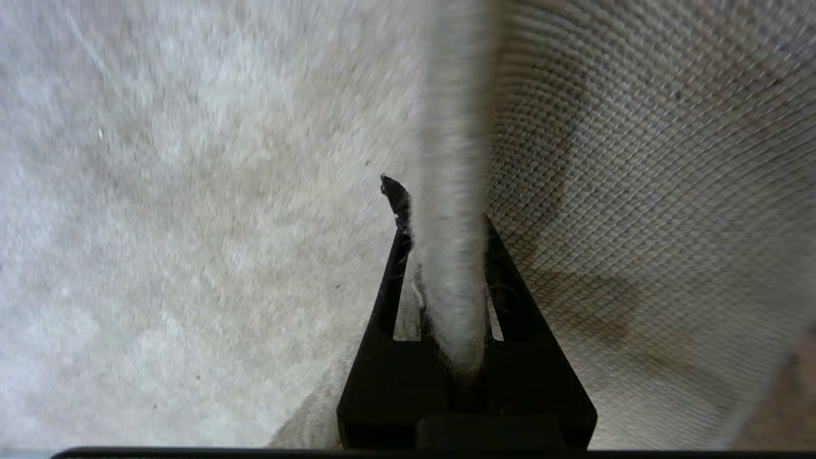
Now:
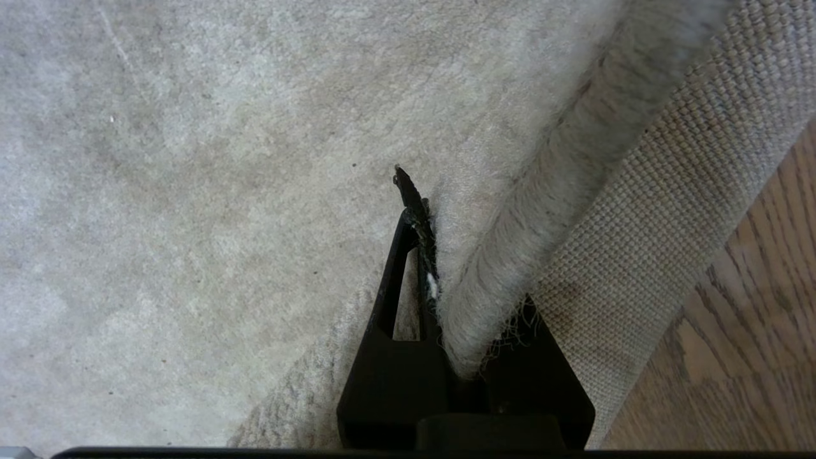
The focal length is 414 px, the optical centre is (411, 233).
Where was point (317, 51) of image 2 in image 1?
[307, 29]
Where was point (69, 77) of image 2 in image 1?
[50, 91]
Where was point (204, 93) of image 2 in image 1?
[190, 94]
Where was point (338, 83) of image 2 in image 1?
[337, 65]
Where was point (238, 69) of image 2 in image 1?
[221, 60]
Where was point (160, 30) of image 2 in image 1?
[130, 25]
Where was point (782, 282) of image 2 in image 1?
out of view
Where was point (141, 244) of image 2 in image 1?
[156, 263]
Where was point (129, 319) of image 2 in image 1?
[158, 337]
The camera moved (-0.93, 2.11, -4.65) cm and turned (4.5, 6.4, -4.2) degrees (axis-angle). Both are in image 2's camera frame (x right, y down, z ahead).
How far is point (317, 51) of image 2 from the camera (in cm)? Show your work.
Match in image 1: (307, 29)
Lens distortion: small
Corrected for the turn = (307, 29) rotated by (-4.5, -6.4, 4.2) degrees = (275, 54)
Parallax in x = 275 - 317 = -42 px
Pixels from centre = 275 - 411 = -136 px
Depth = (focal length × move right - pixels from centre × move ahead) / parallax = (414 × (-0.93) - (-136) × (-4.65)) / (-42) = (-385.02 - 632.4) / (-42) = -1017.42 / (-42) = 24.2 cm
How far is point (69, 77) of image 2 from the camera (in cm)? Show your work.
Match in image 1: (50, 91)
Lens distortion: small
Corrected for the turn = (50, 91) rotated by (-4.5, -6.4, 4.2) degrees = (-17, 83)
Parallax in x = -17 - 69 = -86 px
Pixels from centre = -17 - 411 = -428 px
Depth = (focal length × move right - pixels from centre × move ahead) / parallax = (414 × (-0.93) - (-428) × (-4.65)) / (-86) = (-385.02 - 1990.2) / (-86) = -2375.22 / (-86) = 27.6 cm
